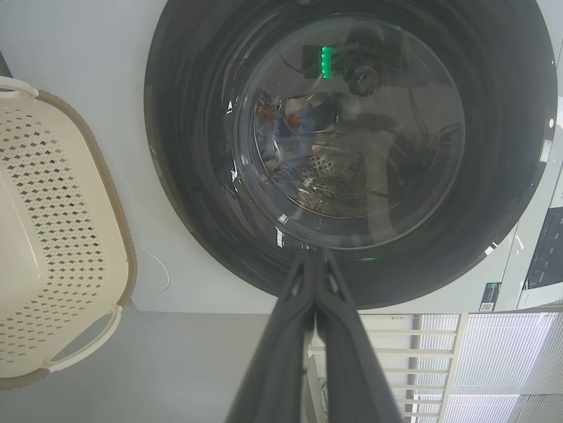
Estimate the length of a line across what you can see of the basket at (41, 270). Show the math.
Real size ≈ 31.4 cm
Endpoints: (41, 91), (41, 378)
Apparent size = 378 - 91 = 287 px
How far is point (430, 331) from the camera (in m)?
1.591
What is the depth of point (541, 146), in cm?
31.5
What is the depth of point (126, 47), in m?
0.334
